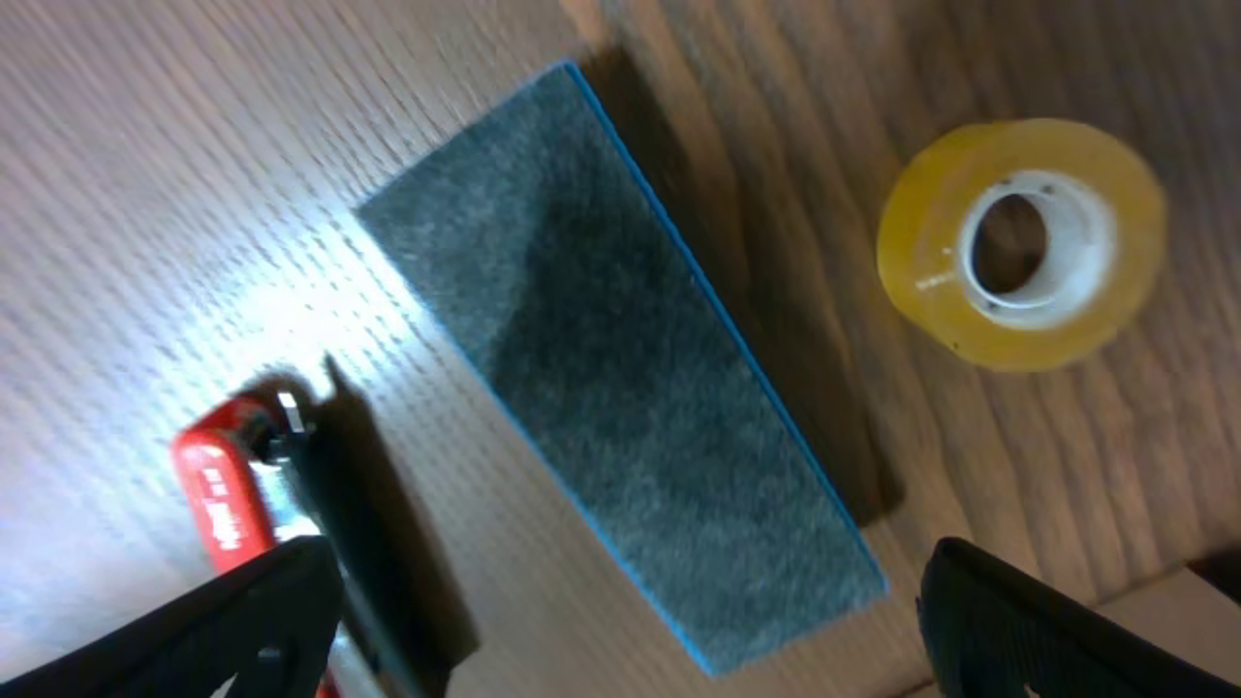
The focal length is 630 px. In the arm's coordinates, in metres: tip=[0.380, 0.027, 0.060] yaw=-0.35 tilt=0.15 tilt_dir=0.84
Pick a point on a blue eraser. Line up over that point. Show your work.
Blue eraser: pixel (621, 369)
Going straight down, the gripper lands at: (609, 437)
Gap right in the picture ~ 0.003 m
Gap up in the picture ~ 0.016 m
Picture right, in the arm's axes = (cos(yaw), sin(yaw)) = (cos(-0.35), sin(-0.35)) = (0.939, -0.343)
Picture up, in the arm's axes = (-sin(yaw), cos(yaw)) = (0.343, 0.939)
Move = gap right * picture right + gap up * picture up = 0.003 * (0.939, -0.343) + 0.016 * (0.343, 0.939) = (0.008, 0.014) m
Target = tip + move = (0.380, 0.027) + (0.008, 0.014) = (0.388, 0.041) m
Distance to move = sqrt(0.008**2 + 0.014**2) = 0.016 m
Lined up to begin with (within 0.02 m)? 0.016 < 0.02, so yes
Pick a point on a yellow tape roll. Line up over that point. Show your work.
Yellow tape roll: pixel (1022, 243)
Going straight down, the gripper lands at: (609, 437)
Gap right in the picture ~ 0.101 m
Gap up in the picture ~ 0.040 m
Picture right, in the arm's axes = (cos(yaw), sin(yaw)) = (cos(-0.35), sin(-0.35)) = (0.939, -0.343)
Picture up, in the arm's axes = (-sin(yaw), cos(yaw)) = (0.343, 0.939)
Move = gap right * picture right + gap up * picture up = 0.101 * (0.939, -0.343) + 0.040 * (0.343, 0.939) = (0.109, 0.003) m
Target = tip + move = (0.380, 0.027) + (0.109, 0.003) = (0.489, 0.030) m
Distance to move = sqrt(0.109**2 + 0.003**2) = 0.109 m
Lined up to begin with (within 0.02 m)? 0.109 >= 0.02, so no
